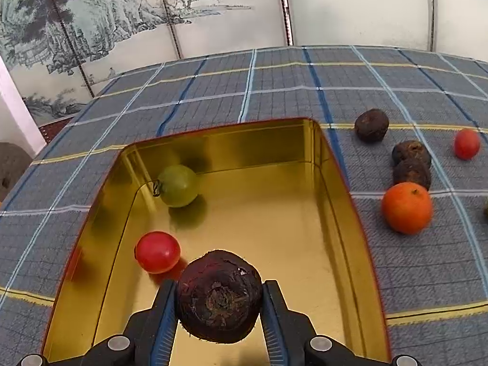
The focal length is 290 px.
Relative to the camera, the green tomato @ (177, 185) sits at a depth of 234 millimetres.
Relative to the camera, the dark wrinkled fruit @ (218, 303) sits at a depth of 100 millimetres.
Relative to the camera, the red tomato @ (158, 252) sits at a depth of 194 millimetres.
Relative to the camera, the gold tin @ (335, 184) sits at a depth of 190 millimetres.
From the image, the width of the dark wrinkled fruit @ (218, 303) is estimated at 32 millimetres.
